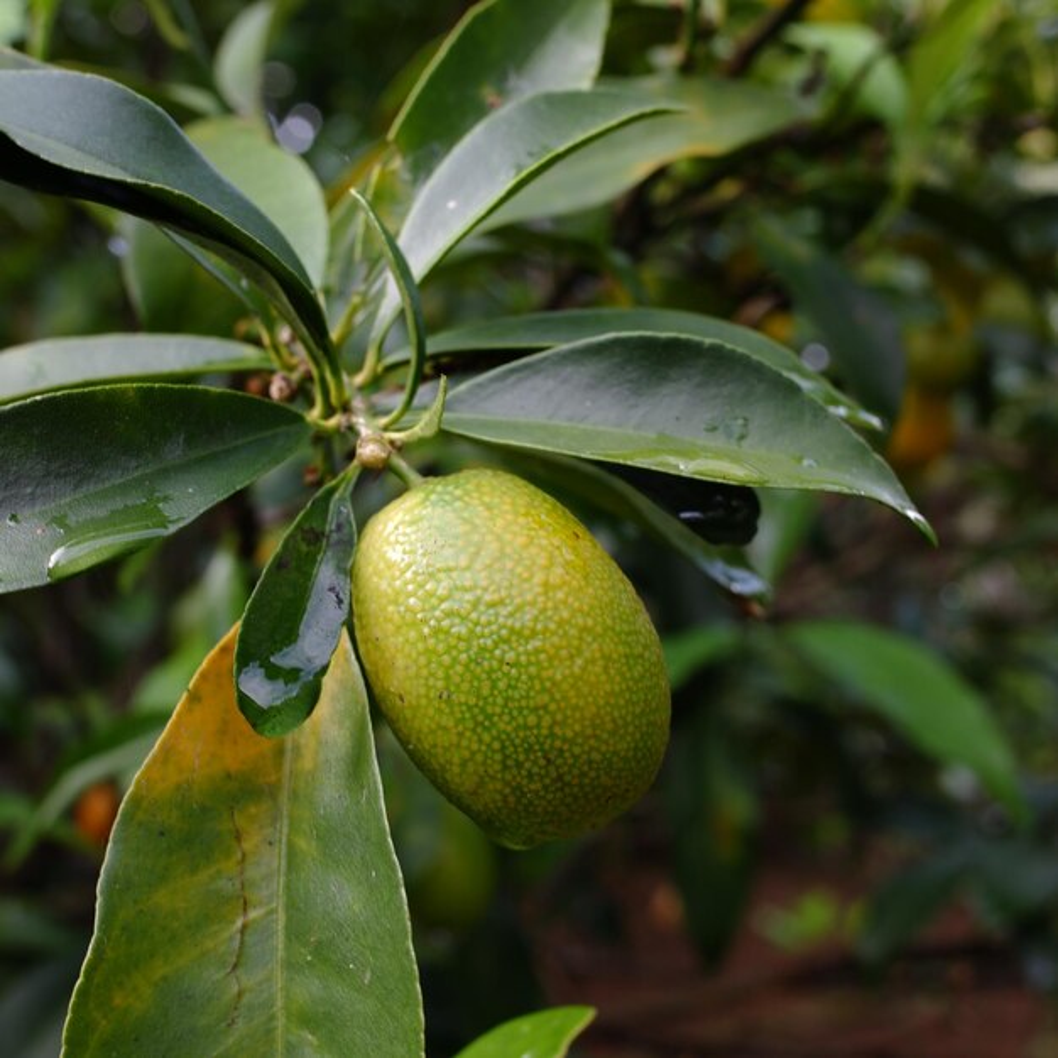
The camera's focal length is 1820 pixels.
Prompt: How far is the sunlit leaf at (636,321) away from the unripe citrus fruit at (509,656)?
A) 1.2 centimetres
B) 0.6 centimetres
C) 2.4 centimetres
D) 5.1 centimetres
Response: D) 5.1 centimetres

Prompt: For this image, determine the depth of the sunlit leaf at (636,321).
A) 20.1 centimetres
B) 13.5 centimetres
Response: A) 20.1 centimetres

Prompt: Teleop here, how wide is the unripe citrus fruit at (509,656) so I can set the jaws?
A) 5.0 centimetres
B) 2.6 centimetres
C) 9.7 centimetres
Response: B) 2.6 centimetres

